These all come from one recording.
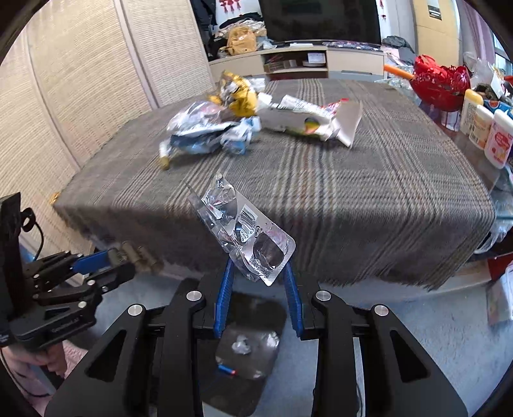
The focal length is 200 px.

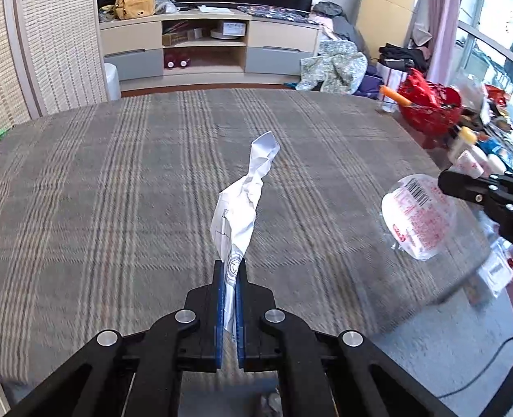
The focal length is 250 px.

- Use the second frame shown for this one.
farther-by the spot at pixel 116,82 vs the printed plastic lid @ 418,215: 32.8 inches
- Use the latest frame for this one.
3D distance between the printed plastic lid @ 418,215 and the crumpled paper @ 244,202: 5.3 inches
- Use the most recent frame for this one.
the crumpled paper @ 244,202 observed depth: 5.0 inches
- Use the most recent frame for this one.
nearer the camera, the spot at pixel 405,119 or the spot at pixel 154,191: The spot at pixel 154,191
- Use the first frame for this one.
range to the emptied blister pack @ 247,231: 4.6 inches
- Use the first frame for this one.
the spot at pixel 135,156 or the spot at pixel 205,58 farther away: The spot at pixel 205,58
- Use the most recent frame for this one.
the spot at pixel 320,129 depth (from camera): 17.7 inches
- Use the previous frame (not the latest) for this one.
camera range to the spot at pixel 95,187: 12.2 inches
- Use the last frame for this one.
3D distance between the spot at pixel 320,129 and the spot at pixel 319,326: 13.9 inches
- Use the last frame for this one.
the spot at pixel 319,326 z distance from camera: 8.6 inches
